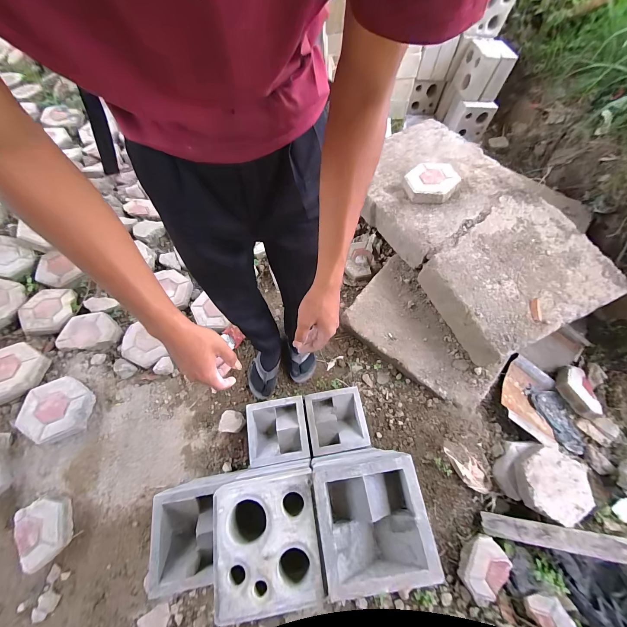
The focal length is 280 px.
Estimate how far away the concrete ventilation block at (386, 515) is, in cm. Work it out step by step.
Opposite edges: (366, 449), (390, 593)
Physical size ≈ 28.6 cm
Size in the image = √((390 - 366)² + (593 - 449)²) = 146 px
Distance = focal length × physical size / size in the image = 280 × 28.6 / 146 = 54.8 cm
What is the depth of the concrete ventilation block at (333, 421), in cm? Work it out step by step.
Opposite edges: (330, 390), (342, 452)
Physical size ≈ 23.0 cm
Size in the image = √((342 - 330)² + (452 - 390)²) = 63 px
Distance = focal length × physical size / size in the image = 280 × 23.0 / 63 = 102.2 cm
